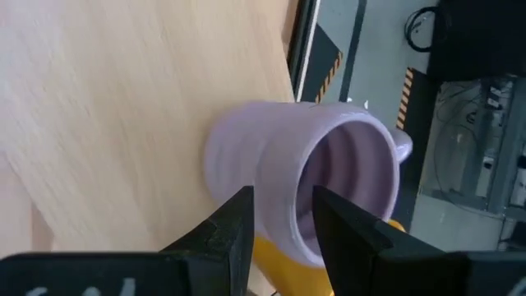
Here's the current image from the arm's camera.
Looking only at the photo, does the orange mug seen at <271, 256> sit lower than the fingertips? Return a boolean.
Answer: True.
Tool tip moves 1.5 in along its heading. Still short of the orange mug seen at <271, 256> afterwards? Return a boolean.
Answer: True
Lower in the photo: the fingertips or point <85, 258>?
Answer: In the photo, point <85, 258> appears lower than the fingertips.
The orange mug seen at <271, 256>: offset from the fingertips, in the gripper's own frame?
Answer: In the end effector's frame, the offset from the fingertips to the orange mug seen at <271, 256> is 0.1 in to the left, 3.9 in down and 2.9 in forward.
